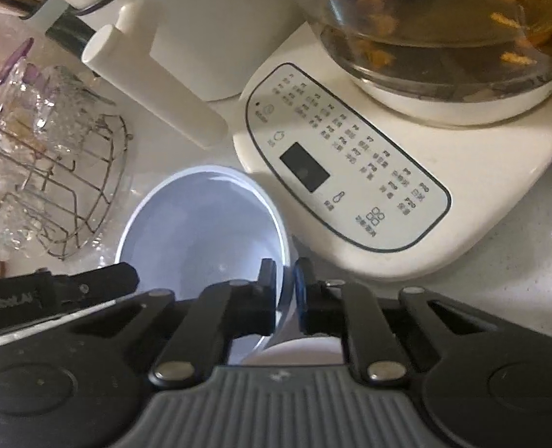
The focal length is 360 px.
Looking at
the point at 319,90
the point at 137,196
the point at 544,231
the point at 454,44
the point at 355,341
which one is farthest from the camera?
the point at 137,196

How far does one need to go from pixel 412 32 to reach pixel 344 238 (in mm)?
94

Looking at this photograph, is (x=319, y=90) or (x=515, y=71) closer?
(x=515, y=71)

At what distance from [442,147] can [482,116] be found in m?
0.024

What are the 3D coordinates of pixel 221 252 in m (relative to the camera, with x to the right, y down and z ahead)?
(-0.029, 0.016, 0.194)

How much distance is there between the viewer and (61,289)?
0.441ft

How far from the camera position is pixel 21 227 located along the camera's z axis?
0.260m

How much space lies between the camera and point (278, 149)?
0.635ft

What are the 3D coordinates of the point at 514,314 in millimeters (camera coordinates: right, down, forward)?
(116, 49, 146)

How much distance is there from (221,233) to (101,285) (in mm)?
69

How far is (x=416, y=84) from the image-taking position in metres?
0.126

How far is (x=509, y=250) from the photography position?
0.510ft

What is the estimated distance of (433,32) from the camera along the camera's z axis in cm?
10.1

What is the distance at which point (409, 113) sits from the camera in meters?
0.153

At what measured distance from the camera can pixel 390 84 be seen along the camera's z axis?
0.136m

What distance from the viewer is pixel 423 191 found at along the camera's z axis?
15.1 cm

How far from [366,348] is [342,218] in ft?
0.340

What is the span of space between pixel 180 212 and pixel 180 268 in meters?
0.032

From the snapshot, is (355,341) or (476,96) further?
(476,96)

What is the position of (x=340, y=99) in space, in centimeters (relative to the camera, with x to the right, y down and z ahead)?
(3.5, -6.7, 18.4)

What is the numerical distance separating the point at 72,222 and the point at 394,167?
302 millimetres

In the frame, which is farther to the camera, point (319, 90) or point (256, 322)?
point (319, 90)

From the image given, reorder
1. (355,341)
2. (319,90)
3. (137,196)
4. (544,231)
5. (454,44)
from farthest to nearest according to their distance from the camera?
(137,196) > (319,90) > (544,231) > (454,44) > (355,341)
